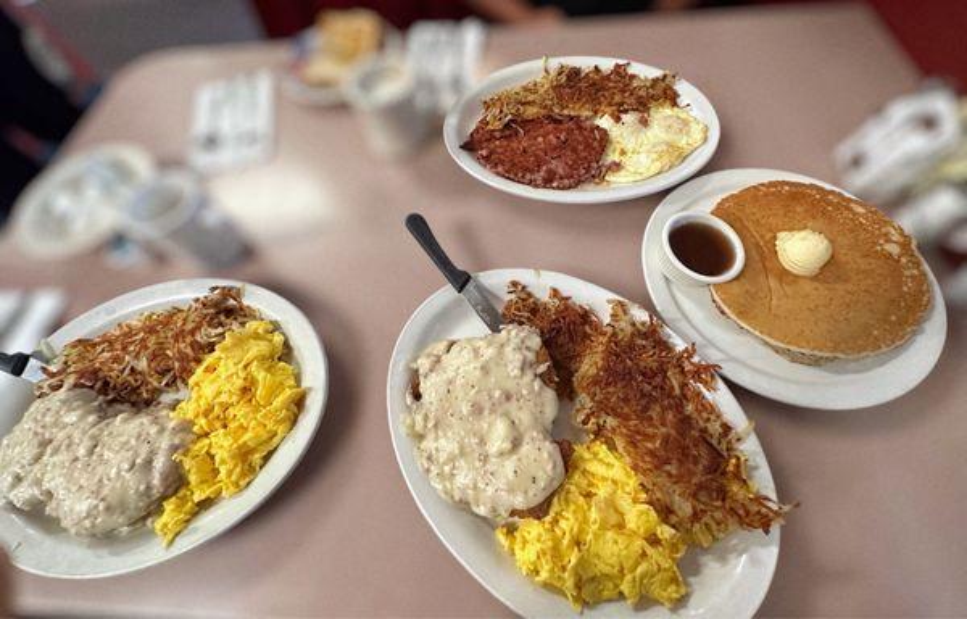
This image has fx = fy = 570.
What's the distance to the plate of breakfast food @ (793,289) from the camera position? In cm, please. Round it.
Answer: Roughly 41 cm.
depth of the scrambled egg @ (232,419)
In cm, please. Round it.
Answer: Roughly 41 cm.
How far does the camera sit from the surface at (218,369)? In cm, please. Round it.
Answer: Roughly 38 cm.
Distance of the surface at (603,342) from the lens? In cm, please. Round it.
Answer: Roughly 44 cm.
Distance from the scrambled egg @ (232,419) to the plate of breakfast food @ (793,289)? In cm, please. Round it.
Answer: Roughly 41 cm.
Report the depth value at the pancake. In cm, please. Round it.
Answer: Roughly 40 cm.
